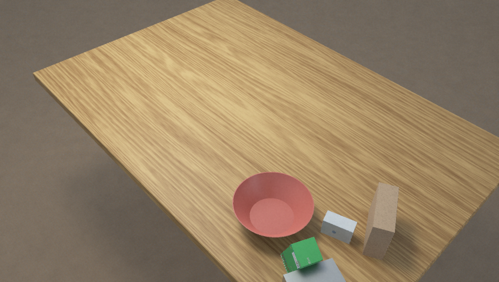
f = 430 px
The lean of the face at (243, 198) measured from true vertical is 38 degrees.
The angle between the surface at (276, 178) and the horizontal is 56 degrees.
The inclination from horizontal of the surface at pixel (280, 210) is 0 degrees.
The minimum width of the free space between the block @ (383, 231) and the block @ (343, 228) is 0.9 inches.
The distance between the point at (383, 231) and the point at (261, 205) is 10.5 inches.
